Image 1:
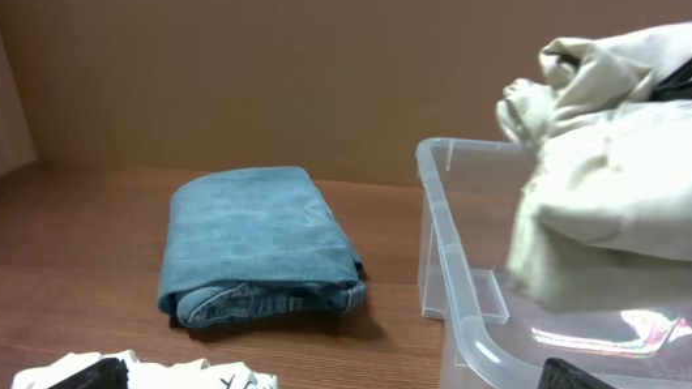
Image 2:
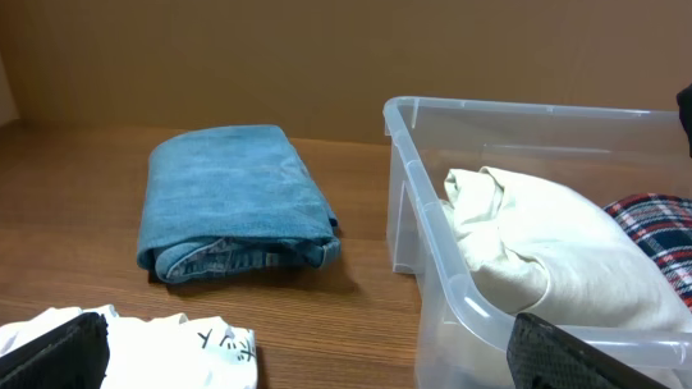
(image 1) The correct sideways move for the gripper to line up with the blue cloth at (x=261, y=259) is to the left.
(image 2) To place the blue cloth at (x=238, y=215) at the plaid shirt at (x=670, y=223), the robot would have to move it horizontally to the right in the image.
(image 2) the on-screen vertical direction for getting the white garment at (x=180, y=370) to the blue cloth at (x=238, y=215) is up
